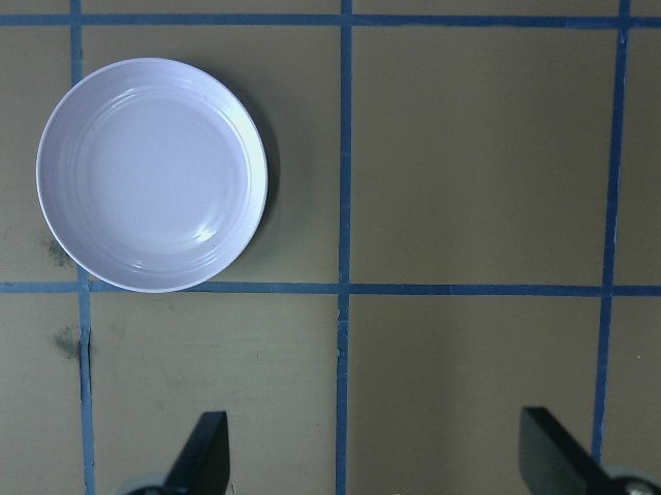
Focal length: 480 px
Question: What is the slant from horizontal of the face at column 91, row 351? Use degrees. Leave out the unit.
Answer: 0

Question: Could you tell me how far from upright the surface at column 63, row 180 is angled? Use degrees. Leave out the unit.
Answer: 52

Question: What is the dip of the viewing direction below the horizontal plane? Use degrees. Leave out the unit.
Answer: 85

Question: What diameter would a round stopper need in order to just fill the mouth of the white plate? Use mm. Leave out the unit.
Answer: 187

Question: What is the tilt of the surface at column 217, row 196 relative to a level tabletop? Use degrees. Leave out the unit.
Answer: 0

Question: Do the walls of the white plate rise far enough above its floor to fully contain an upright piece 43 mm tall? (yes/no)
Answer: no

